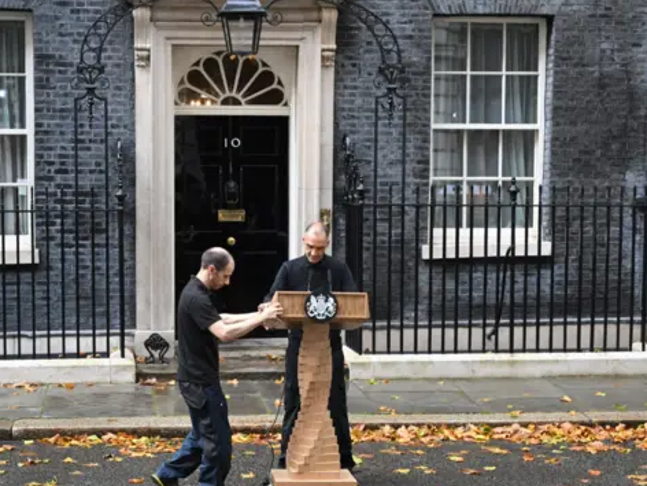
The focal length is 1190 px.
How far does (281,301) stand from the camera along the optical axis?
6758mm

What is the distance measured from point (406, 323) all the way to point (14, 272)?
4.01m

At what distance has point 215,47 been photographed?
11803mm

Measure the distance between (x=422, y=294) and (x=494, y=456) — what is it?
13.2 feet

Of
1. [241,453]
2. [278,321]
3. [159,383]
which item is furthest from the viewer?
[159,383]

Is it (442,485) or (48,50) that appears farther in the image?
(48,50)

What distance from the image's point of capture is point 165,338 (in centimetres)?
1170

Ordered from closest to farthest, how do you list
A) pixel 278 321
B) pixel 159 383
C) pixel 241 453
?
pixel 278 321 < pixel 241 453 < pixel 159 383

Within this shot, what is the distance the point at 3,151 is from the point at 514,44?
17.7 ft

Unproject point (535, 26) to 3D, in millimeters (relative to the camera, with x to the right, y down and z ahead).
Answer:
(2208, -2252, 12553)

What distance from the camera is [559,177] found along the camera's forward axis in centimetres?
1241

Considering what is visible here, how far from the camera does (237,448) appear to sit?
28.3ft

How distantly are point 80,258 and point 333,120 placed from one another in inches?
113

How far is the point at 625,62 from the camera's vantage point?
12.4 metres

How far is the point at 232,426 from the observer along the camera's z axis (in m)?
9.05

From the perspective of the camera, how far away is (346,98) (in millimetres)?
12005

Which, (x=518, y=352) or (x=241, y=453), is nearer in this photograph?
(x=241, y=453)

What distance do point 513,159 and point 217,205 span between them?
10.4 feet

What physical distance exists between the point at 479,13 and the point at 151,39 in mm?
3323

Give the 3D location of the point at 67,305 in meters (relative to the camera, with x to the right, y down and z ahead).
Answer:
(-2.54, 0.62, 11.76)

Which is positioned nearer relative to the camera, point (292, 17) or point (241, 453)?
point (241, 453)

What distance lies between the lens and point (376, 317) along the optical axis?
1190 centimetres

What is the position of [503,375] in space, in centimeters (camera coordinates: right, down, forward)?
(166, 122, 1102)
